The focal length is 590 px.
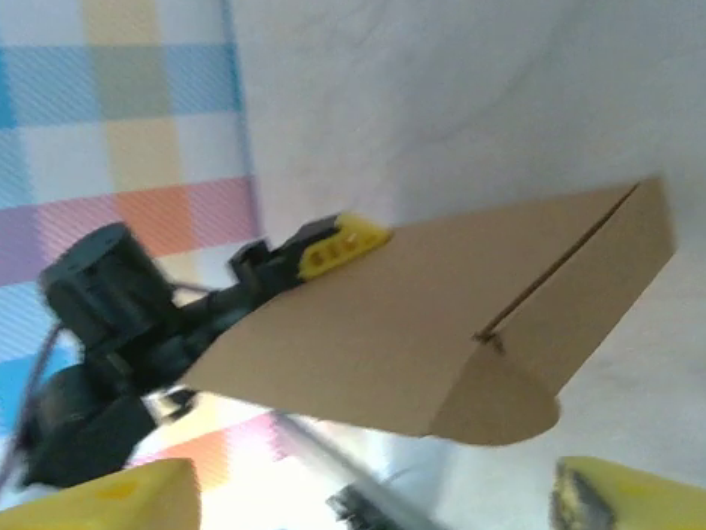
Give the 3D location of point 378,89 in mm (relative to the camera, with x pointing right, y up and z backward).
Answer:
(22, 148, -498)

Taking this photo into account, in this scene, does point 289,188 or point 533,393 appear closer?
point 533,393

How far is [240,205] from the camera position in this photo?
2.687 ft

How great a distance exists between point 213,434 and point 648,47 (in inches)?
29.09

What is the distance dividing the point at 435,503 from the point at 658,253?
36.4cm

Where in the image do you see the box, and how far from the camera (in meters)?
(492, 310), 0.219 meters

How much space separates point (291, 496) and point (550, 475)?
0.582 meters

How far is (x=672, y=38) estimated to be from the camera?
0.284m

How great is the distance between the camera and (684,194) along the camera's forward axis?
29.5 cm

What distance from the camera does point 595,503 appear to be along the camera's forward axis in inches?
3.02

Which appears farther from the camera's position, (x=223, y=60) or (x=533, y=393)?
(x=223, y=60)

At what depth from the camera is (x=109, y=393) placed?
395mm

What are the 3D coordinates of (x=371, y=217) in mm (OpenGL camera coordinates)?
(17, 44, -547)

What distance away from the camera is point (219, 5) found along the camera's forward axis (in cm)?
76.9

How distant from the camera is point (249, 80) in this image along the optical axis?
71.5 cm

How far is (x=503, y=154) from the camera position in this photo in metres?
0.394

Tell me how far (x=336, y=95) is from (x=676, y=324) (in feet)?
1.193

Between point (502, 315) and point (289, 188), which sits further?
point (289, 188)
